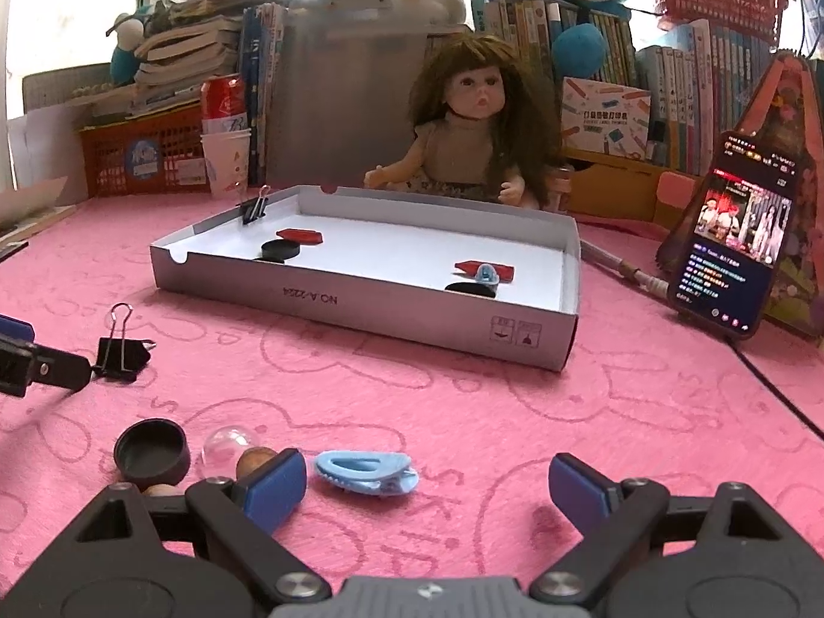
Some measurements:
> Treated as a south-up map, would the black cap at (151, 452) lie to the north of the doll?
yes
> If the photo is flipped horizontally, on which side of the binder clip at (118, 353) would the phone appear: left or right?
left
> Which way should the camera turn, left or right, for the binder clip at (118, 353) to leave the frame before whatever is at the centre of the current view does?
right
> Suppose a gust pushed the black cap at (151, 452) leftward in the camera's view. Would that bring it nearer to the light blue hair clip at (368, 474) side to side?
no
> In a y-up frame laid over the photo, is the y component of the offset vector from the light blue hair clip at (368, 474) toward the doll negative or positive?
positive
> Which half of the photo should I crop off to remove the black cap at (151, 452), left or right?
left
